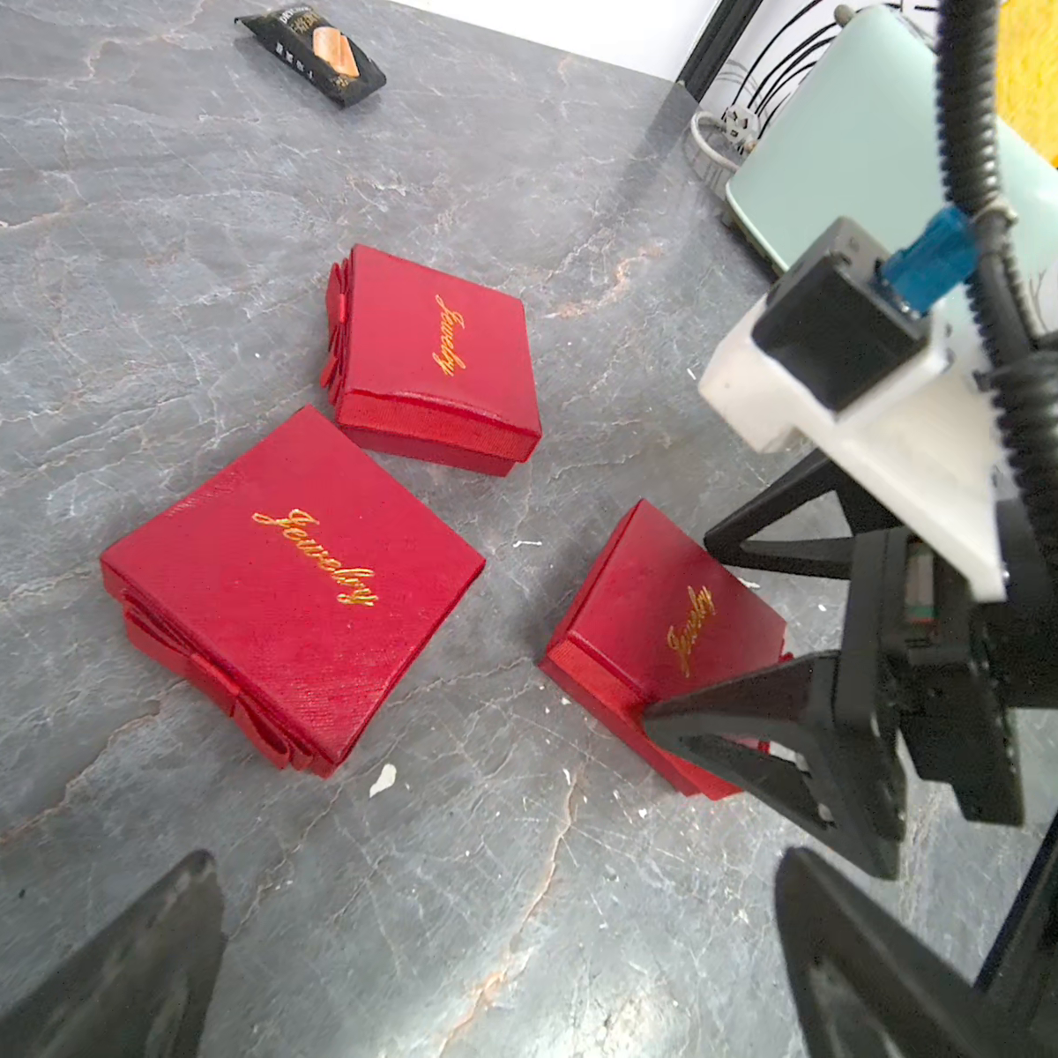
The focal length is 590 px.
| the red jewelry box seen at (428, 383)_width | 9.0 cm. |
| depth reading for the red jewelry box seen at (428, 383) | 24.2 cm. |
